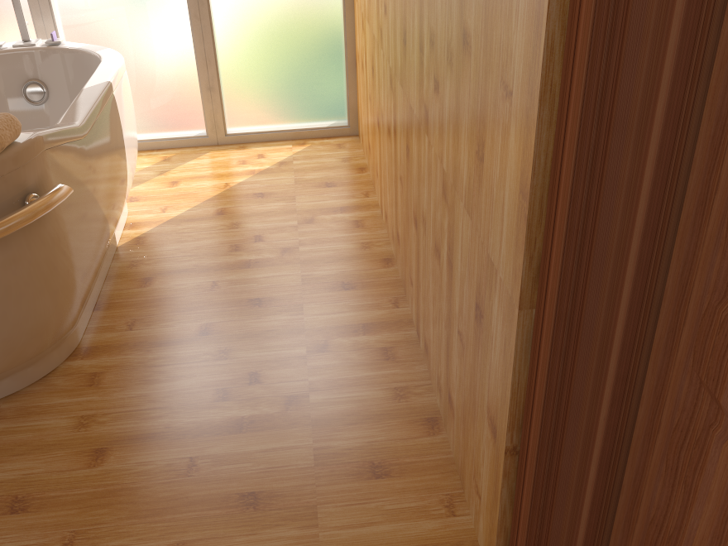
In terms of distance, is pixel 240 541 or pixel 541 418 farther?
pixel 240 541

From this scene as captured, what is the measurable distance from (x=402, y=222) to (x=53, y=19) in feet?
6.60

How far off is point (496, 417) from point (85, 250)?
4.39 ft

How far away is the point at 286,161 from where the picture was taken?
134 inches

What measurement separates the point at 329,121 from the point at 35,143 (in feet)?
6.73

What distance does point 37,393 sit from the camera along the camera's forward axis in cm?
200

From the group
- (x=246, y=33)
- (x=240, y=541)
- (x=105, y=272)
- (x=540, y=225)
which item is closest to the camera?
(x=540, y=225)

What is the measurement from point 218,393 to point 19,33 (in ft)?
7.36

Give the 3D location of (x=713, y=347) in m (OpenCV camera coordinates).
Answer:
(0.41, 0.09, 0.87)

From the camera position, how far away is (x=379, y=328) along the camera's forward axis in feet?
7.29

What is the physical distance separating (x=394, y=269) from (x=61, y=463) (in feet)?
4.02

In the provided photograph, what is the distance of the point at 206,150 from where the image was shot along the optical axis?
355cm

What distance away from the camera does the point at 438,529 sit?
62.0 inches

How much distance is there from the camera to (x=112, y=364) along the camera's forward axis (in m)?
2.10

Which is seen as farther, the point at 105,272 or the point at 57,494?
the point at 105,272

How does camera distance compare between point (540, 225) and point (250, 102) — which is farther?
point (250, 102)

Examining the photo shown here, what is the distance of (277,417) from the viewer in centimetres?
189

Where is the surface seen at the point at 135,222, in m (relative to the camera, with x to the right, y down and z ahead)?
(-0.91, -0.20, 2.89)

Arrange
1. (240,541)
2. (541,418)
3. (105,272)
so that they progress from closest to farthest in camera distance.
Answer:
(541,418) < (240,541) < (105,272)

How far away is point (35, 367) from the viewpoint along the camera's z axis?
2.03 metres

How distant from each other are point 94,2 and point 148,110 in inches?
20.6

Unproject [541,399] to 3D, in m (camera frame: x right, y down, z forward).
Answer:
(0.27, 0.19, 1.12)

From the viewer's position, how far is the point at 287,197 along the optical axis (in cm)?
306
